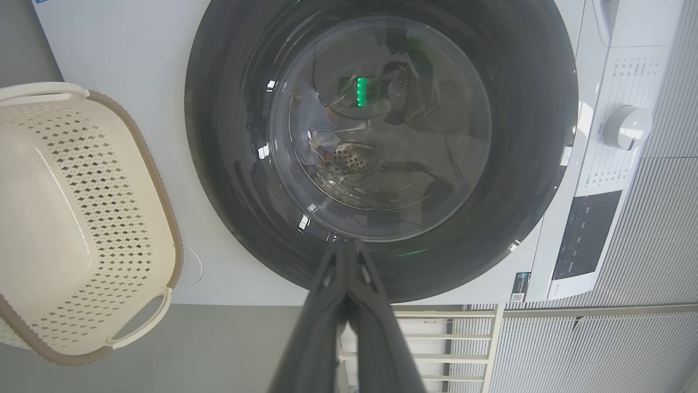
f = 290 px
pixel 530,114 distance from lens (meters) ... 0.34
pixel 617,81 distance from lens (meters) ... 0.37
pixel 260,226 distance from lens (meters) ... 0.44
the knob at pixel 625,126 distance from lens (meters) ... 0.37
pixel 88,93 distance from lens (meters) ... 0.35
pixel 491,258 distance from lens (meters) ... 0.41
